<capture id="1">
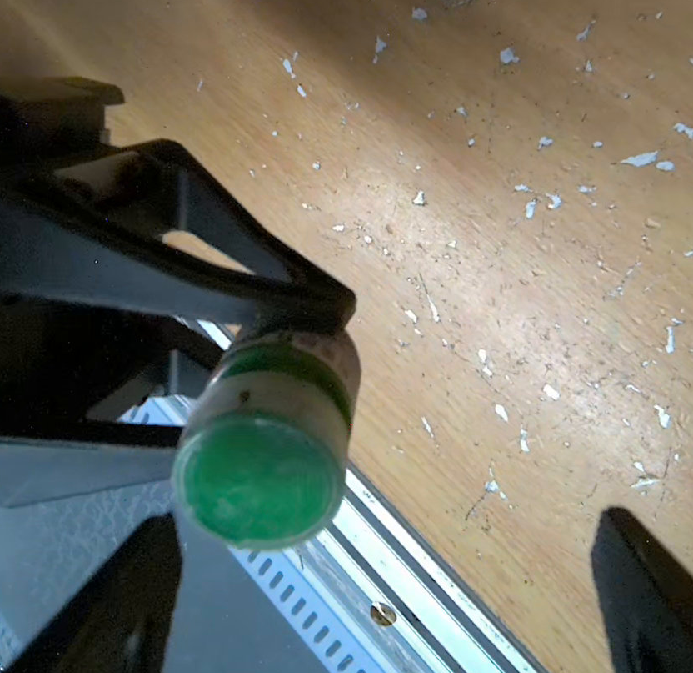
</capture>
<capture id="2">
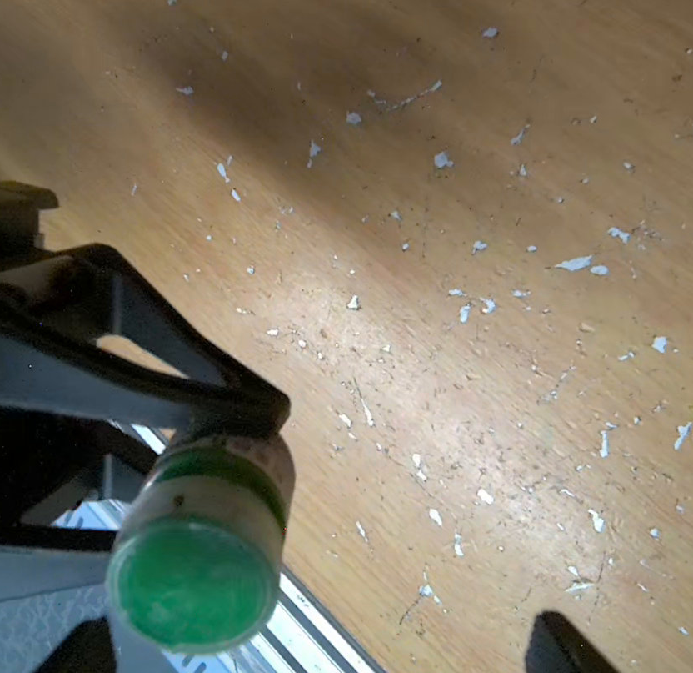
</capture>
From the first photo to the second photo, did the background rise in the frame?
no
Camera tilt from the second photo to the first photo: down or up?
down
